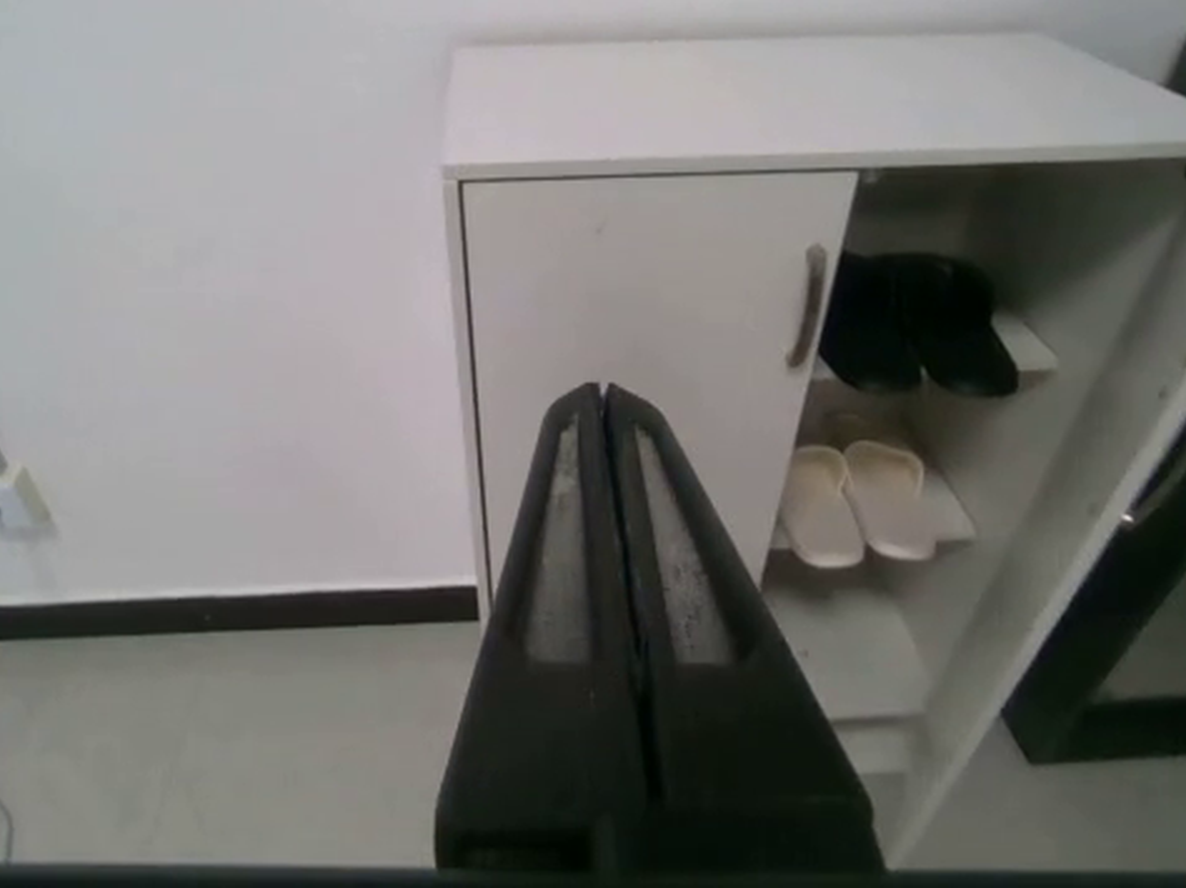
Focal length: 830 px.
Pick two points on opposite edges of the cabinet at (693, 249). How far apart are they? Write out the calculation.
Actual size: about 59.4 cm
Opposite edges: (451, 94), (1116, 521)
Size in the image = sqrt((1116 - 451)^2 + (521 - 94)^2) = 790 px
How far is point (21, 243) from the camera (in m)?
0.767
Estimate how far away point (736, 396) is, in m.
0.577
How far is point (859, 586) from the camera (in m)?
1.012
